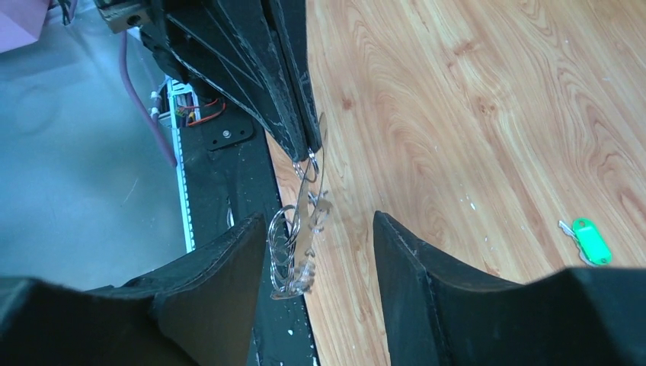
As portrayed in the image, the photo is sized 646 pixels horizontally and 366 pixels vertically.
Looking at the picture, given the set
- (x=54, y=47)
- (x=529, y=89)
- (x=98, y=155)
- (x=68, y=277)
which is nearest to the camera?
(x=529, y=89)

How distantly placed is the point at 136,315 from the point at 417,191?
1.184 ft

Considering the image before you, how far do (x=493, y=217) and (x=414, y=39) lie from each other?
10.00 inches

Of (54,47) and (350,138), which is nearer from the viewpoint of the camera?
(350,138)

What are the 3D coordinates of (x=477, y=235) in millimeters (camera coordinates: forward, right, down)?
(355, 172, 59)

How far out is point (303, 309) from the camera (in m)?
0.365

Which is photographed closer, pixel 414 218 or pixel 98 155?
pixel 414 218

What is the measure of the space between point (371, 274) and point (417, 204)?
9.5 cm

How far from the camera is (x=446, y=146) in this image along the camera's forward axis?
38.9cm

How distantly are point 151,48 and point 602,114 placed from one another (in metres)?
0.506

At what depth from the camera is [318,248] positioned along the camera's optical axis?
383mm

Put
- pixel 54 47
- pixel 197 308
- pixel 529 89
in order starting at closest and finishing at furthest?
pixel 197 308 < pixel 529 89 < pixel 54 47

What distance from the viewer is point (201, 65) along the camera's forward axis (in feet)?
0.488

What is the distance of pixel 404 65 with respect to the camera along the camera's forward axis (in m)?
0.431

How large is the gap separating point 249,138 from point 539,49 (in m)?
0.384

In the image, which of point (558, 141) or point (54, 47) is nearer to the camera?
point (558, 141)

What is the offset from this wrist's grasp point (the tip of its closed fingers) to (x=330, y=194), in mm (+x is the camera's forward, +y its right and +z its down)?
(250, 19, -1)

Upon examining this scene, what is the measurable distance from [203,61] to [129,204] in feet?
1.213

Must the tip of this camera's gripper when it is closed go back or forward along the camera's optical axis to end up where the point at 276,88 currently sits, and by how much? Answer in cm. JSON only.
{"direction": "back", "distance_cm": 2.5}

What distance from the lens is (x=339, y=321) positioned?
0.355 meters

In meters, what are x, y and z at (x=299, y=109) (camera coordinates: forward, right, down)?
(0.134, -0.008, -0.029)

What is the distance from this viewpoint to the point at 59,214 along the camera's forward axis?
46.0 centimetres

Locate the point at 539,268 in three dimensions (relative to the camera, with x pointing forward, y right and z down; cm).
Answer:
(33.4, 22.7, 9.0)

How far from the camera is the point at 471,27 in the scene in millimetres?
430

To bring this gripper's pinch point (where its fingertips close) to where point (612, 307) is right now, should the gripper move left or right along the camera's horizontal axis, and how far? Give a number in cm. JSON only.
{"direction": "right", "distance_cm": 3.5}

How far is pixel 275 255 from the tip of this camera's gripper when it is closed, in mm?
238

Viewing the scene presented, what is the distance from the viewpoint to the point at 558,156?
363 mm
